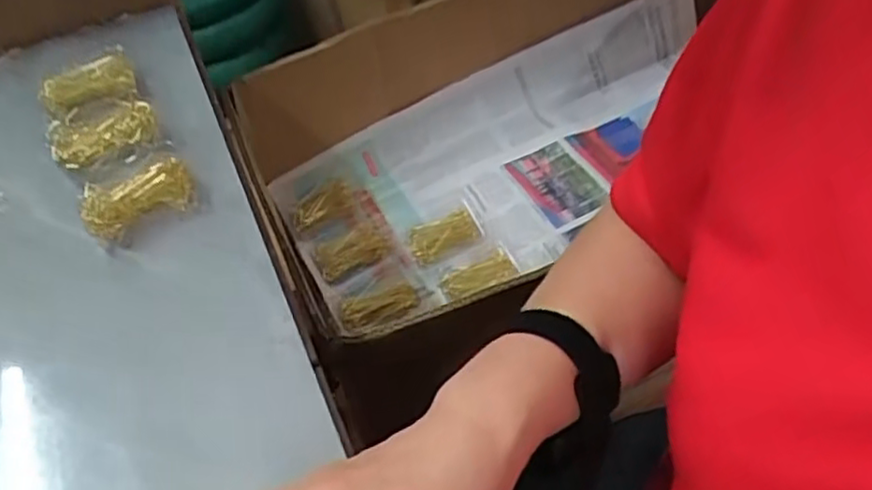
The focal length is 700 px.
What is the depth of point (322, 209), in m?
0.732
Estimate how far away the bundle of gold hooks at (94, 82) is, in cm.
53.5
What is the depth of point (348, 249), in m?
0.709
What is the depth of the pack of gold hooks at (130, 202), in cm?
45.6
